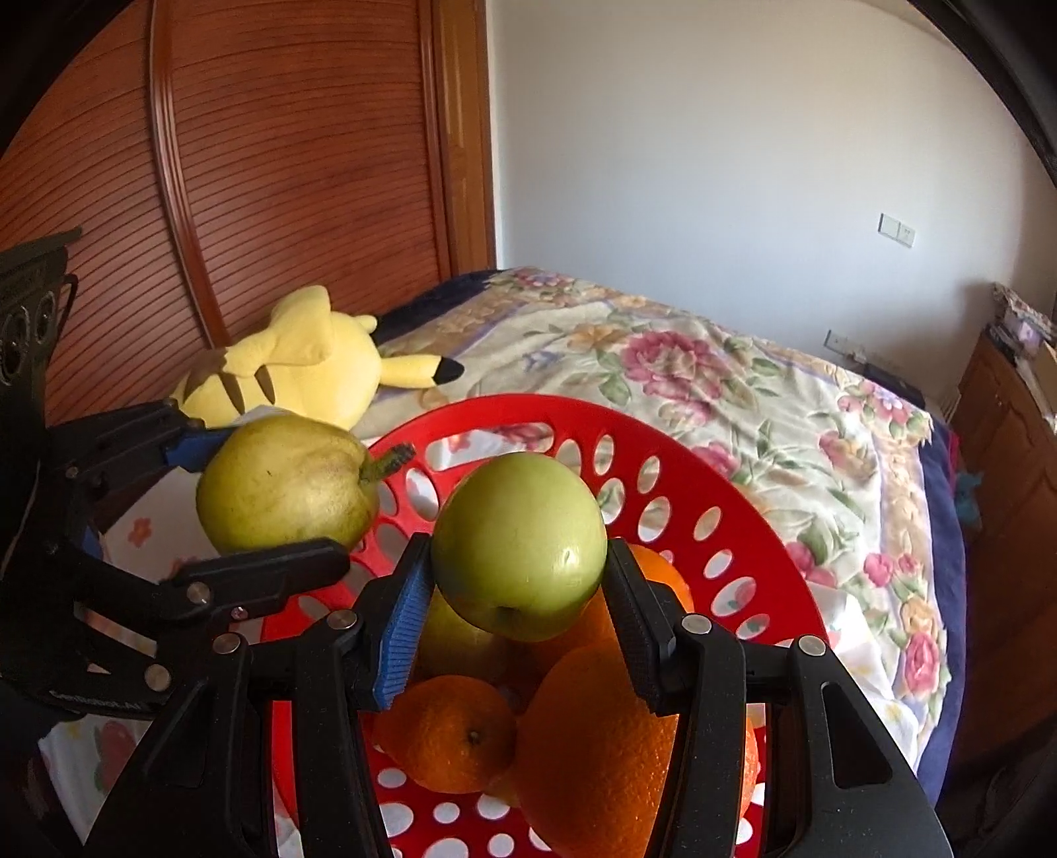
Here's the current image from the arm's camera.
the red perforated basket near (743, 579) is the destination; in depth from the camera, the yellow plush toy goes closer
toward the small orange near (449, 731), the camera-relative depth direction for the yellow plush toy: closer
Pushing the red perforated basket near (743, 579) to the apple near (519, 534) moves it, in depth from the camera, closer
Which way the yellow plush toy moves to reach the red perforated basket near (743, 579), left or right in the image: right.
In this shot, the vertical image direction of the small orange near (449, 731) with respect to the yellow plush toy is down.
